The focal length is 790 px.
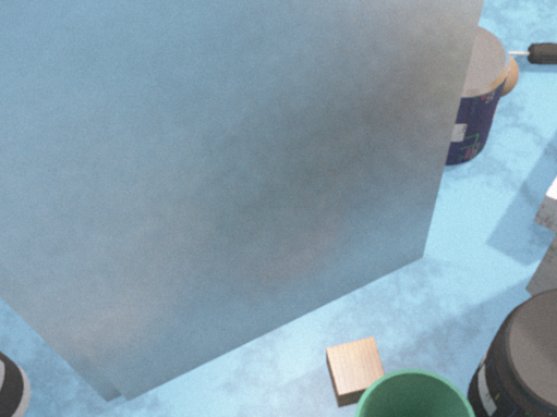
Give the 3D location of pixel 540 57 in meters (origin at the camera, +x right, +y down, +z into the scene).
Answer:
(0.243, -0.141, 0.726)

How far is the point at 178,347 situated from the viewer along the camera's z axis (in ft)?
1.875

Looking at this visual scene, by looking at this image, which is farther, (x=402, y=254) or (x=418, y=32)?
(x=402, y=254)

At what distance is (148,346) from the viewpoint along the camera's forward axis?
0.546m

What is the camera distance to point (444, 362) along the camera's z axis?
61.2 centimetres

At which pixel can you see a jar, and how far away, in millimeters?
(553, 375), 458 millimeters

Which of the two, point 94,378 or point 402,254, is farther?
point 402,254

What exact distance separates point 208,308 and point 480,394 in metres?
0.196

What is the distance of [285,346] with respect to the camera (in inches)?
24.66

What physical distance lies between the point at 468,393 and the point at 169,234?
283 millimetres

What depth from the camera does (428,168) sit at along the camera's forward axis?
517 mm

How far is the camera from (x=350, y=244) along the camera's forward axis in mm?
561

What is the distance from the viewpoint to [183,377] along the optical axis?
0.620 m

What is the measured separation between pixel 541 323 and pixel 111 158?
0.914 feet

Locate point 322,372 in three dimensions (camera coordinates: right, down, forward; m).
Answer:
(0.034, 0.129, 0.614)

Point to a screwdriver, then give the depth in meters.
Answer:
(553, 53), 0.723 meters

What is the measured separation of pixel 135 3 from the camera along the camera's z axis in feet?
0.945

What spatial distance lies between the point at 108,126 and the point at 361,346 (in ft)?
1.027
